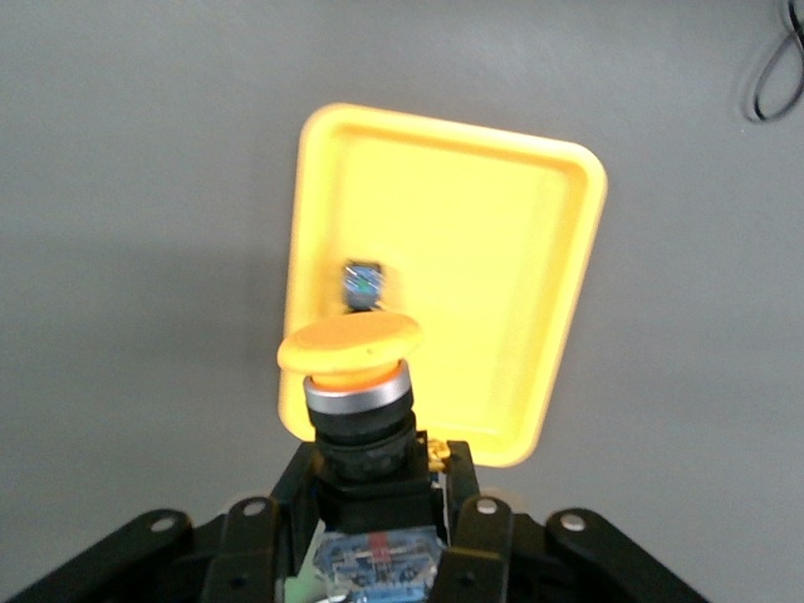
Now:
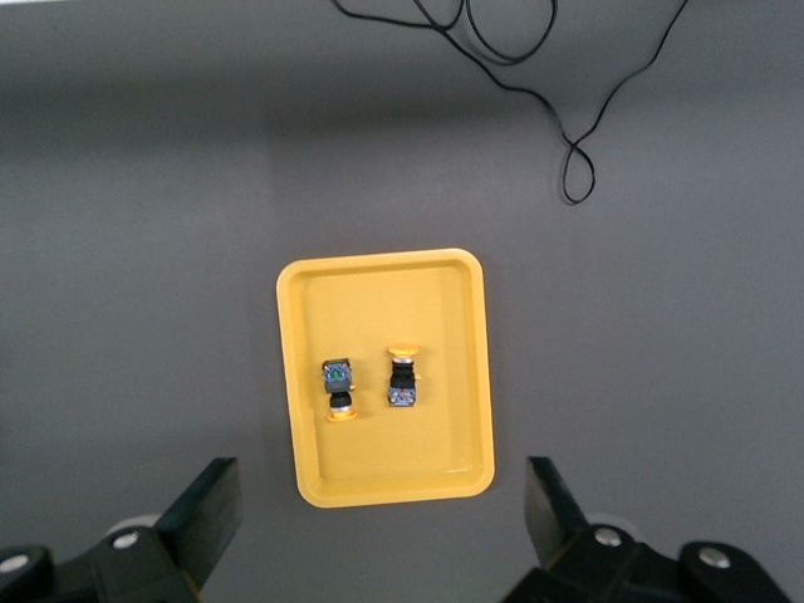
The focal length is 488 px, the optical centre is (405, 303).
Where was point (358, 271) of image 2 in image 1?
[427, 143]
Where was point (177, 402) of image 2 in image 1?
[135, 267]
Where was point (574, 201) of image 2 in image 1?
[760, 116]
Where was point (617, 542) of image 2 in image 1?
on the gripper
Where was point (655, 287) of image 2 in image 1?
out of view
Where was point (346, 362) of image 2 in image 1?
[377, 268]
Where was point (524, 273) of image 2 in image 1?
[651, 202]
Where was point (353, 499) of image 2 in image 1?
hidden
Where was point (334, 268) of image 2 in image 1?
[397, 128]
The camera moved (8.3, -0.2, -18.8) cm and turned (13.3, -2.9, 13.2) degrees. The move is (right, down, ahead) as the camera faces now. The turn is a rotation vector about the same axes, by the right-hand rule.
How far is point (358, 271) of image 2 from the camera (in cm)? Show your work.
In image 1: (427, 143)
Lens distortion: small
With the camera's turn undone = (427, 143) rotated by (-13.3, 2.9, -13.2) degrees = (427, 257)
Shift in x = 427 - 358 = 69 px
Pixels from centre = 427 - 405 = 22 px
Depth = (focal length × move right - pixels from centre × move ahead) / shift = (488 × 8.3 - 22 × (-18.8)) / 69 = (4050.4 - (-413.6)) / 69 = 4464 / 69 = 64.7 cm
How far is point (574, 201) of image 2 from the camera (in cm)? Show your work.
In image 1: (760, 116)
Lens distortion: small
With the camera's turn undone = (760, 116) rotated by (-13.3, 2.9, -13.2) degrees = (732, 158)
Shift in x = 732 - 574 = 158 px
Pixels from centre = 732 - 405 = 327 px
Depth = (focal length × move right - pixels from centre × move ahead) / shift = (488 × 8.3 - 327 × (-18.8)) / 158 = (4050.4 - (-6147.6)) / 158 = 10198 / 158 = 64.5 cm
